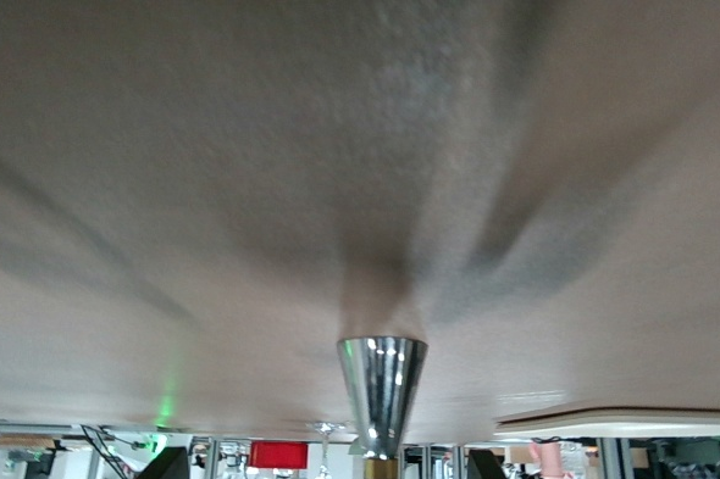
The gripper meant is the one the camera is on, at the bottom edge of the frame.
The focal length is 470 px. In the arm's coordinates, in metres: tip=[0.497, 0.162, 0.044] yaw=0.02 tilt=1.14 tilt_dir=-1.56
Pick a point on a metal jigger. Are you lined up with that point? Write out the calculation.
Metal jigger: pixel (382, 366)
Where the gripper would land if it went straight down: (331, 329)
Error right in the image ≈ 0.020 m
Error up in the image ≈ -0.015 m
Image right, in the arm's axes = (cos(yaw), sin(yaw)) = (cos(0.02), sin(0.02)) = (1.000, 0.020)
Image up, in the arm's axes = (-sin(yaw), cos(yaw)) = (-0.020, 1.000)
Move = error right * image right + error up * image up = 0.020 * (1.000, 0.020) + (-0.015) * (-0.020, 1.000) = (0.020, -0.015) m
New position = tip + move = (0.497, 0.162) + (0.020, -0.015) = (0.517, 0.147) m
Length of the move = sqrt(0.020^2 + (-0.015)^2) = 0.025 m
Lined up (within 0.02 m)? 0.025 >= 0.02, so no
